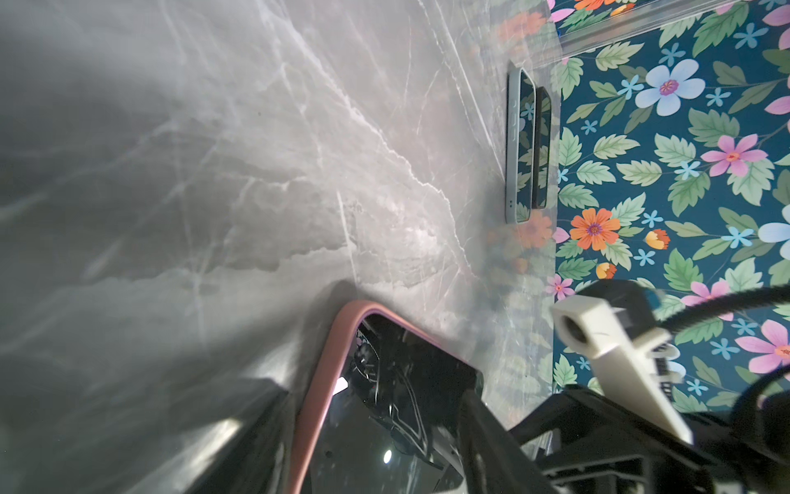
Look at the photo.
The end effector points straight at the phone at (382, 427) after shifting 0 cm right and 4 cm down.
